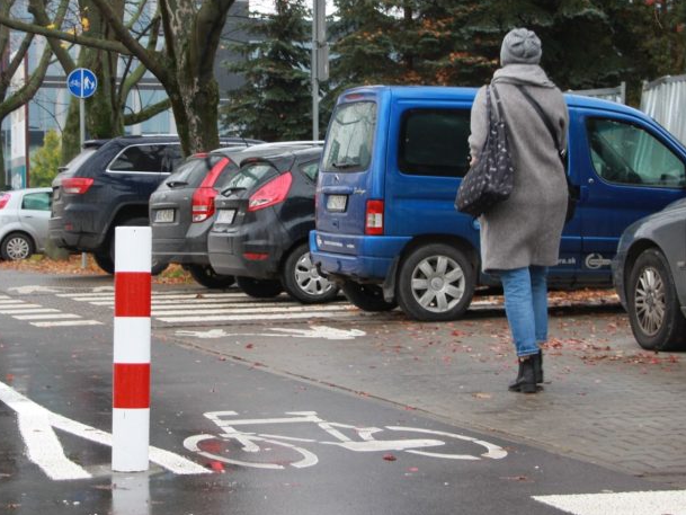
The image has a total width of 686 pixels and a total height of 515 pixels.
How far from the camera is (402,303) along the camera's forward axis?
43.4 ft

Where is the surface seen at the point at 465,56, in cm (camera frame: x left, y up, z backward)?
(-332, 542, -3963)

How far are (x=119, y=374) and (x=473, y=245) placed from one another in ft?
24.8

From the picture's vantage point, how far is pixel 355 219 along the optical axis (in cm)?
1317

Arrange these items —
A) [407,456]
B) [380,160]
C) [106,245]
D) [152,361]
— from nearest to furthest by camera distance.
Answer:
[407,456]
[152,361]
[380,160]
[106,245]

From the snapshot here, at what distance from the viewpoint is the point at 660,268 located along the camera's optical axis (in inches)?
415

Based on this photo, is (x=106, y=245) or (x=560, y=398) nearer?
(x=560, y=398)

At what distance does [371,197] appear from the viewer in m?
13.0

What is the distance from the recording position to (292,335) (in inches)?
480

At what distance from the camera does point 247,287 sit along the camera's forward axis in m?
16.7

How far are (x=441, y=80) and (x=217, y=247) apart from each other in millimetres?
25645

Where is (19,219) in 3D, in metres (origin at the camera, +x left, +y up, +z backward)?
(6.82, 0.81, -30.53)

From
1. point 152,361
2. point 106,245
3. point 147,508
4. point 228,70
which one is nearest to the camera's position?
point 147,508

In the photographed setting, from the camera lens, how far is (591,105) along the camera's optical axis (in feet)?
45.6

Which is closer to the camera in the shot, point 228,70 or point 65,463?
point 65,463

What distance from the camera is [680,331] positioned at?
414 inches

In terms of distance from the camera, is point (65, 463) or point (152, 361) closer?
point (65, 463)

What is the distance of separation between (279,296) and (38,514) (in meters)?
11.6

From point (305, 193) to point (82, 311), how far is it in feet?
8.66

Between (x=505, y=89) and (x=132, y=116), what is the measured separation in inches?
975

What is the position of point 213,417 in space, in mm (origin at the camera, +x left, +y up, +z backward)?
(681, -841, -7655)

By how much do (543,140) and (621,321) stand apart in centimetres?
503

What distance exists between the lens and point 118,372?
6.25m
